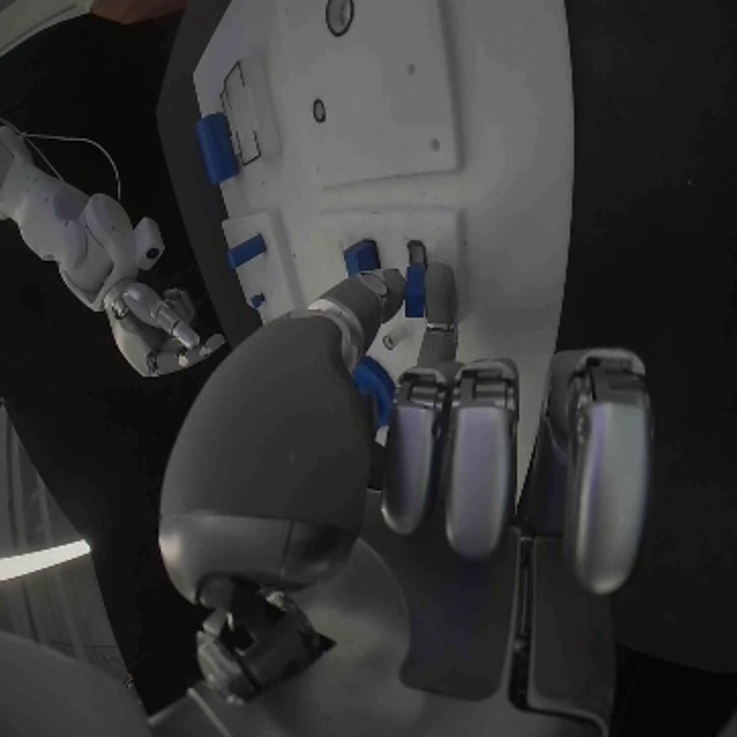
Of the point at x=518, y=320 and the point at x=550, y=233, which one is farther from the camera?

point at x=518, y=320

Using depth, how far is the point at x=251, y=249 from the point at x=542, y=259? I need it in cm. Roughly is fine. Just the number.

24

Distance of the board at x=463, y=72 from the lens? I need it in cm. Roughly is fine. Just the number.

8

